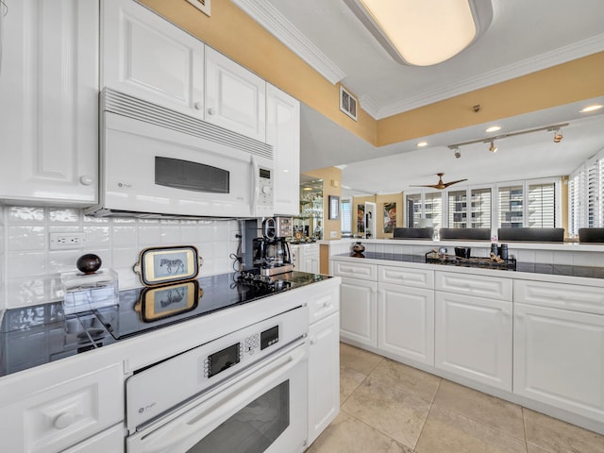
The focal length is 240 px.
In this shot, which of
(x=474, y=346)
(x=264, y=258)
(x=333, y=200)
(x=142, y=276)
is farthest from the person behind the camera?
(x=333, y=200)

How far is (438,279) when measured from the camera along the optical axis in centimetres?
205

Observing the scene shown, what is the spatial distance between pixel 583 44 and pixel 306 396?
9.48 feet

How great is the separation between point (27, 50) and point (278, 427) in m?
1.75

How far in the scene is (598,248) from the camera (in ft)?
6.01

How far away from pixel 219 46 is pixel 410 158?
410cm

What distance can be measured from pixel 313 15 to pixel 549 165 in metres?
6.35

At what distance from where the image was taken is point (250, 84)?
1390mm

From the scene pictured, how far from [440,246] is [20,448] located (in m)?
2.92

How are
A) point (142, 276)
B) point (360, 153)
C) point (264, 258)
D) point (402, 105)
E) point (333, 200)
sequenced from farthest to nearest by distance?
point (333, 200)
point (360, 153)
point (402, 105)
point (264, 258)
point (142, 276)

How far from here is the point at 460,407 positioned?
5.77ft

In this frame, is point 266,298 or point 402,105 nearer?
point 266,298

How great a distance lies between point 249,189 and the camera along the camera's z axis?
1381mm

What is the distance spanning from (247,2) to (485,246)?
2.68m

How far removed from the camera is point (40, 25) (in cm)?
80

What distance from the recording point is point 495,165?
5.21m

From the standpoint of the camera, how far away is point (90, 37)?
0.89 meters

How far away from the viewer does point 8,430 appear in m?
0.52

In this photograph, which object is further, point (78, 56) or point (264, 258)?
point (264, 258)

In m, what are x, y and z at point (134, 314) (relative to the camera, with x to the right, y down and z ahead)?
(-0.63, 0.33, 0.91)

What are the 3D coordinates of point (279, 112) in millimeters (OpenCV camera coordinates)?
(-144, -739, 1584)

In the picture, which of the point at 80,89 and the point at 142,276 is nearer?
the point at 80,89

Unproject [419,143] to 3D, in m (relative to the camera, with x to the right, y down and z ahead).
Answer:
(1.27, -0.89, 2.62)
